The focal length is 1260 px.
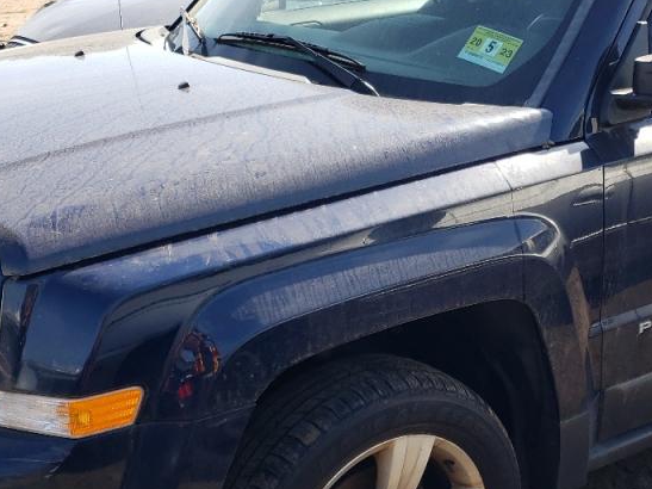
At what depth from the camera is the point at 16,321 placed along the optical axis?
2.34 metres

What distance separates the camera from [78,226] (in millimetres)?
2407

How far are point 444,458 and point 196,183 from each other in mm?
851

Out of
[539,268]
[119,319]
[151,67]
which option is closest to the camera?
[119,319]

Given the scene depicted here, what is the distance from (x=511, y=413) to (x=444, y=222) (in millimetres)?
636

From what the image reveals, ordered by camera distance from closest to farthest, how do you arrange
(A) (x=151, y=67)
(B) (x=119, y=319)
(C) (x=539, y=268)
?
(B) (x=119, y=319) < (C) (x=539, y=268) < (A) (x=151, y=67)

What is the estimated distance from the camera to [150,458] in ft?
7.77

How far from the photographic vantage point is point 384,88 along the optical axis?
3.14 meters

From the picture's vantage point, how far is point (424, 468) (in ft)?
9.15

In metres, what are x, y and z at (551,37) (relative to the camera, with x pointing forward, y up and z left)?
(3.04, 0.50, -0.55)

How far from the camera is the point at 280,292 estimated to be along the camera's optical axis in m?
2.47

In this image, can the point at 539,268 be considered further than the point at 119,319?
Yes

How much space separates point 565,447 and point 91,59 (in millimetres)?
1710

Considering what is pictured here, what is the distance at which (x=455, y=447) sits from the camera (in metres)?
2.80

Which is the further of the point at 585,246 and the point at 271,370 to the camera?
the point at 585,246

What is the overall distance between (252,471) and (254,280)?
39cm

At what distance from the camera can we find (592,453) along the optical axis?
3141 mm

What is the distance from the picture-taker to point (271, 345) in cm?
245

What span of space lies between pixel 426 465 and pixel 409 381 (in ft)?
0.77

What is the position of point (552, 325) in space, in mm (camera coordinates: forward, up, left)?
(2886, -186, -524)

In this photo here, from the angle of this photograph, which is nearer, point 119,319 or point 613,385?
point 119,319

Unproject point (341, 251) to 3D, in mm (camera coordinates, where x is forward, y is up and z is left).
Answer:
(2558, -14, -32)

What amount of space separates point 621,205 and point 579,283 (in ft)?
0.74
